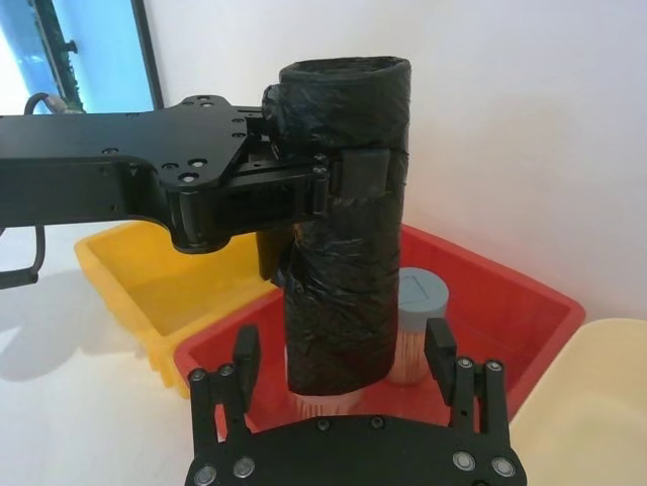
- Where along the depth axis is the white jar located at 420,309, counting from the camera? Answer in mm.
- Roughly 278 mm.
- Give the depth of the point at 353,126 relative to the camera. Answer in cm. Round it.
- I'd estimate 15 cm.
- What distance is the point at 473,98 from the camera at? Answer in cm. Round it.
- The depth is 35 cm.
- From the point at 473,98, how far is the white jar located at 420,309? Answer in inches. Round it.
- About 8 in, straight-line.
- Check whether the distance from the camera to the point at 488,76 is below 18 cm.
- no
